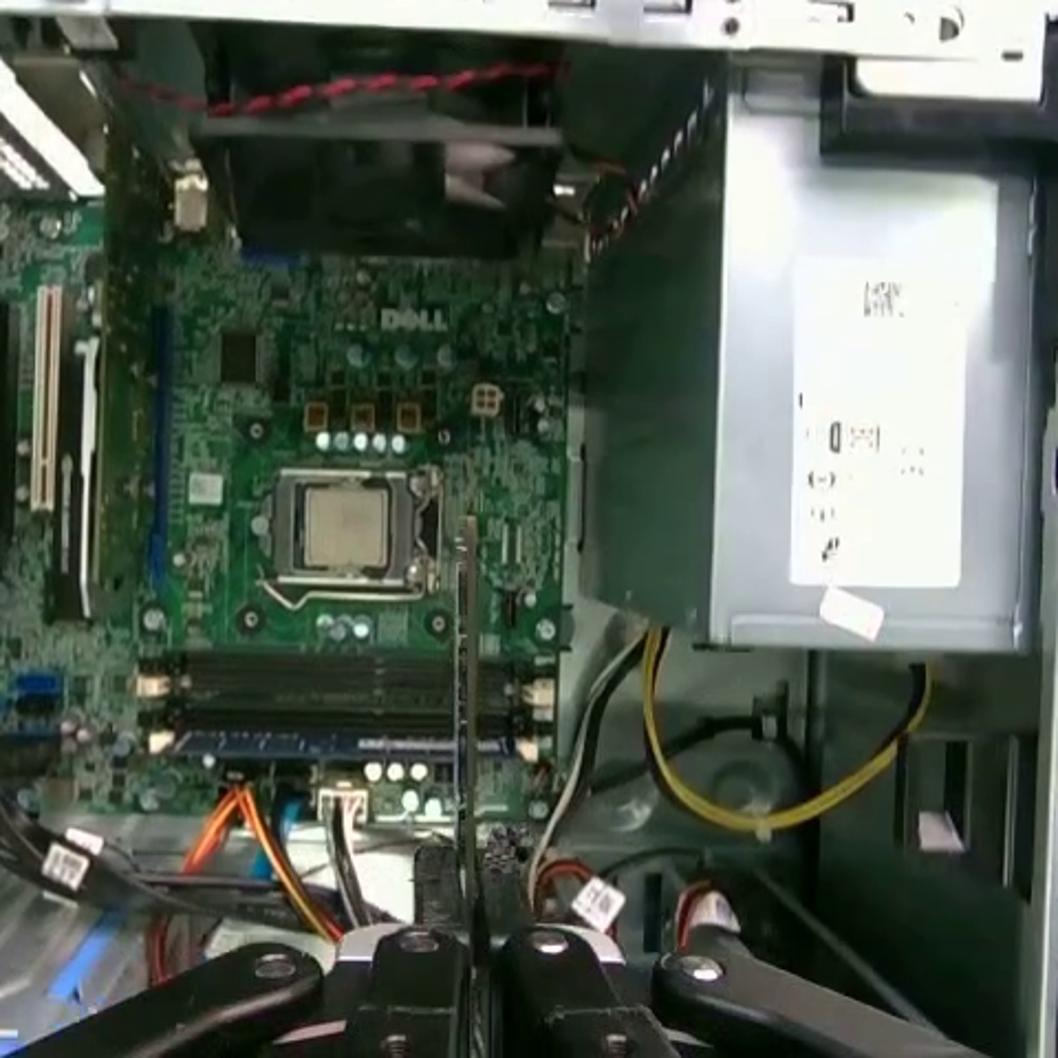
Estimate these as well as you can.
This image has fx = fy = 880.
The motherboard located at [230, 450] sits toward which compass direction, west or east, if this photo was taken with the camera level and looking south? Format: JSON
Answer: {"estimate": "east"}
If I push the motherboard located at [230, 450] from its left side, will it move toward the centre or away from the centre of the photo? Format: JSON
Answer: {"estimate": "toward the centre"}
